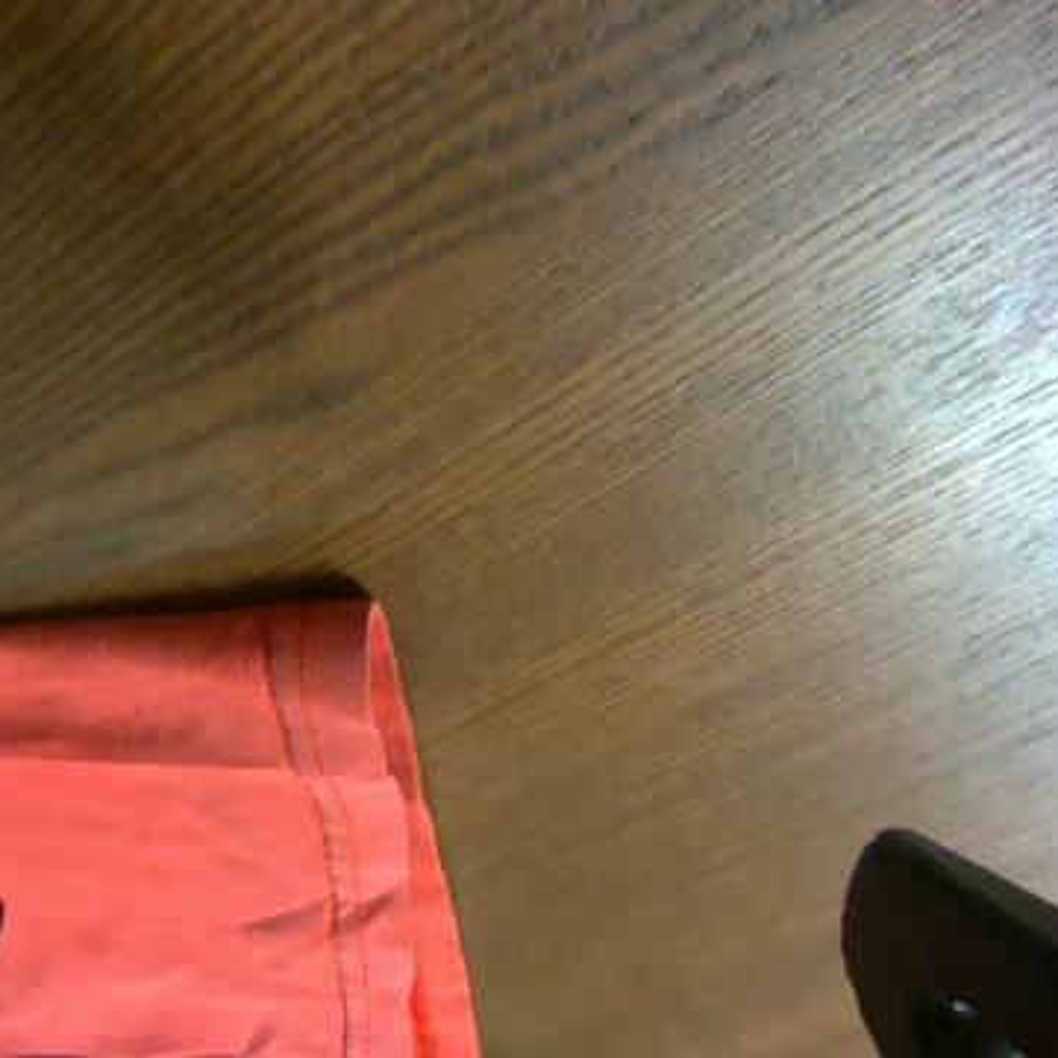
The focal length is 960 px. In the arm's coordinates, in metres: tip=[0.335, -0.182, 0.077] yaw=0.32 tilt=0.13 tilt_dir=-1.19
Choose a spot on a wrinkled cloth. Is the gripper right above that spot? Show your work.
Wrinkled cloth: pixel (160, 759)
Spot straight below the gripper: (408, 466)
Offset right in the picture ~ -0.052 m
Offset up in the picture ~ -0.071 m
Picture right, in the arm's axes = (cos(yaw), sin(yaw)) = (cos(0.32), sin(0.32)) = (0.949, 0.315)
Picture up, in the arm's axes = (-sin(yaw), cos(yaw)) = (-0.315, 0.949)
Move = offset right * picture right + offset up * picture up = -0.052 * (0.949, 0.315) + (-0.071) * (-0.315, 0.949) = (-0.027, -0.084) m
New position = tip + move = (0.335, -0.182) + (-0.027, -0.084) = (0.308, -0.266) m
Distance to move = sqrt((-0.027)**2 + (-0.084)**2) = 0.088 m
Lined up (within 0.02 m)? 0.088 >= 0.02, so no
